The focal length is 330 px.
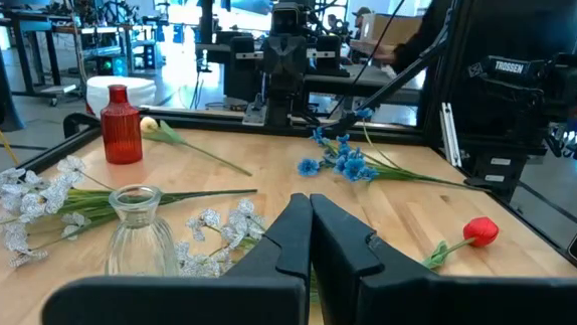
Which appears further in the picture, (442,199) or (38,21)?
(38,21)

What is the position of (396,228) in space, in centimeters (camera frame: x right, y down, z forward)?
(14.4, 8.9, 44.1)

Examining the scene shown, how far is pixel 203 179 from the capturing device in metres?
0.52

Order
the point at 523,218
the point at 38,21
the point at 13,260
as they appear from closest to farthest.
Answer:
1. the point at 13,260
2. the point at 523,218
3. the point at 38,21

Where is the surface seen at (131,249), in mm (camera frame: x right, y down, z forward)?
(-121, 66, 246)

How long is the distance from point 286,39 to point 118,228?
0.43 m

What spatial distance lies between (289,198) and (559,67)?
0.71 metres

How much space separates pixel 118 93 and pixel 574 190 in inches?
132.11

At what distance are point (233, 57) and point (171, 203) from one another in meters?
0.29

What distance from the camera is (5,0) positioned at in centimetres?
339.9

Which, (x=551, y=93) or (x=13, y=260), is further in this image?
(x=551, y=93)

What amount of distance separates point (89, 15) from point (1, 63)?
1.25m

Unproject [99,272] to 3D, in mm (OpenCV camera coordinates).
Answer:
(-179, 103, 302)

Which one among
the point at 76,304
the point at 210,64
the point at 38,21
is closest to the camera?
the point at 76,304

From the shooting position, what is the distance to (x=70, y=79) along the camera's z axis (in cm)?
434.4

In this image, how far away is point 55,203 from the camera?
0.34m

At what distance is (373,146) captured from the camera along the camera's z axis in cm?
74.6

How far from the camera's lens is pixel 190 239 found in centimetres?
35.1

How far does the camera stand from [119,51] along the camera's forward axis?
13.515 feet

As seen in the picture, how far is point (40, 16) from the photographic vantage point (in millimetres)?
3498

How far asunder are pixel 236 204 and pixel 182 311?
41.1cm

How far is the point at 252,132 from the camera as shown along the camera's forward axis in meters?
0.76

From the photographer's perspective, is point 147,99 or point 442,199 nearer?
point 442,199
